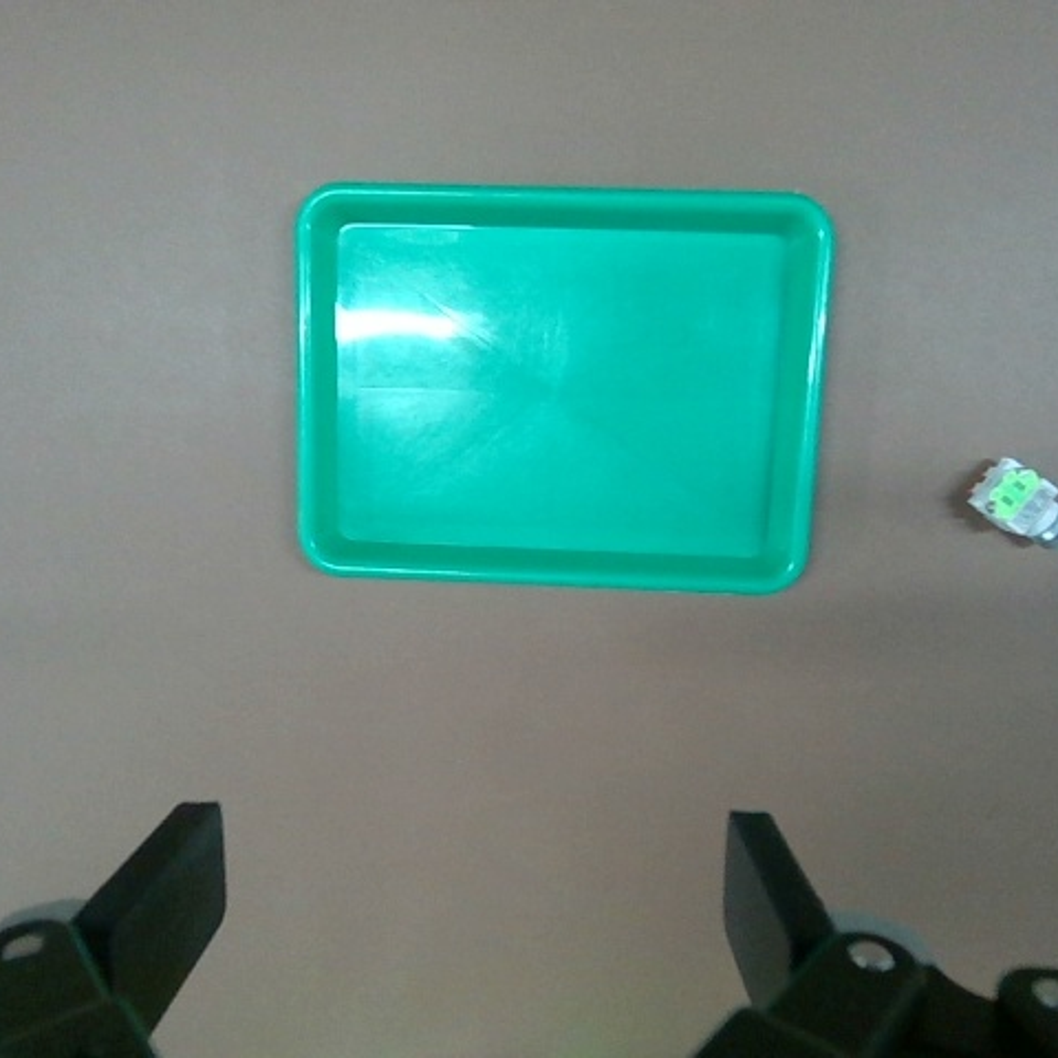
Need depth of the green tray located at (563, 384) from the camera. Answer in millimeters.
That's 573 millimetres.
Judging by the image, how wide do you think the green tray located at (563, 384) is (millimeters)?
Roughly 336 millimetres.
